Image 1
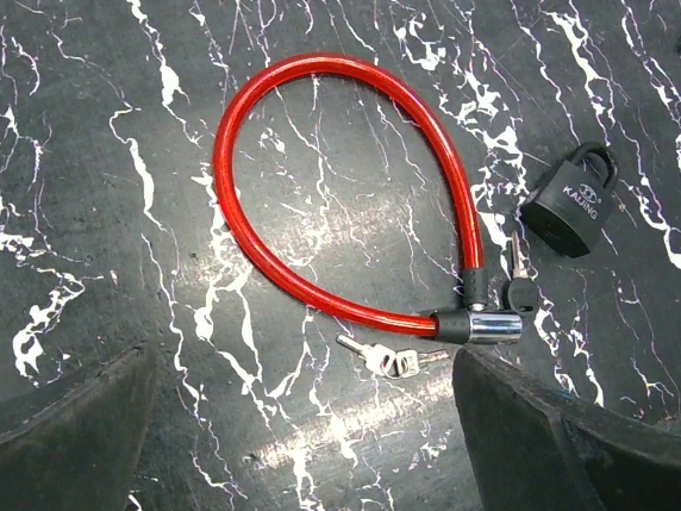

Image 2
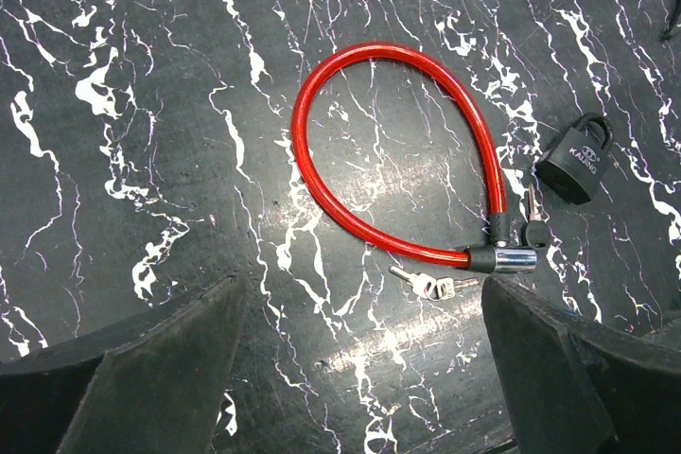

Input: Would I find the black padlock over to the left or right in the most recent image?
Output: right
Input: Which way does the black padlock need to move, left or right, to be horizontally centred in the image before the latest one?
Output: left
